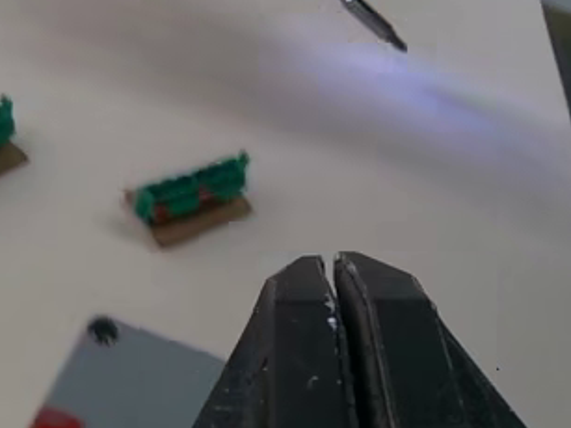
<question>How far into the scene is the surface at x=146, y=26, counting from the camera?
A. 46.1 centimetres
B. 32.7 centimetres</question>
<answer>B. 32.7 centimetres</answer>
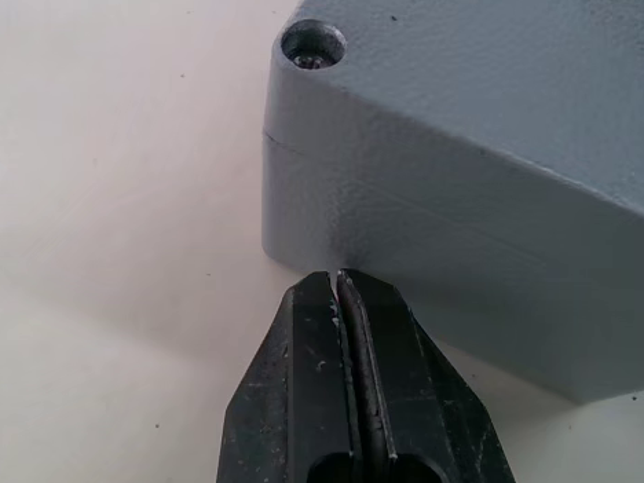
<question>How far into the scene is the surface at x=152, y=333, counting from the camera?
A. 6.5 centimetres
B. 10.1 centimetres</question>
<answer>B. 10.1 centimetres</answer>
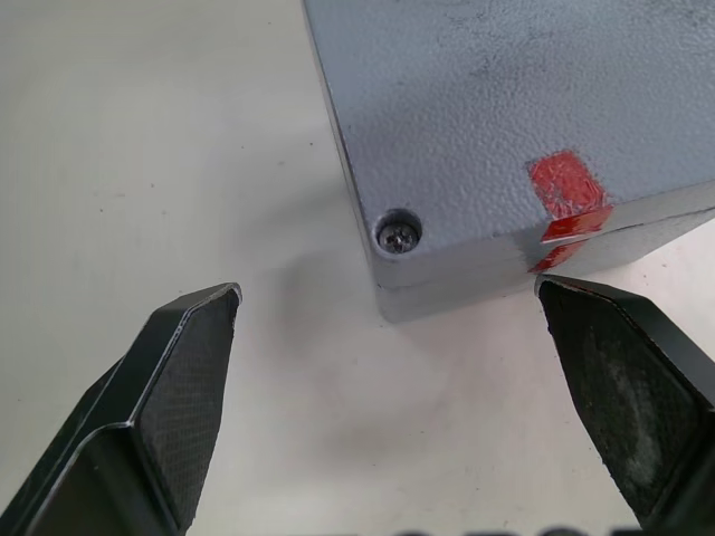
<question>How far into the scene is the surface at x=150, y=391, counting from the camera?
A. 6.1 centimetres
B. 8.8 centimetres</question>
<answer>A. 6.1 centimetres</answer>
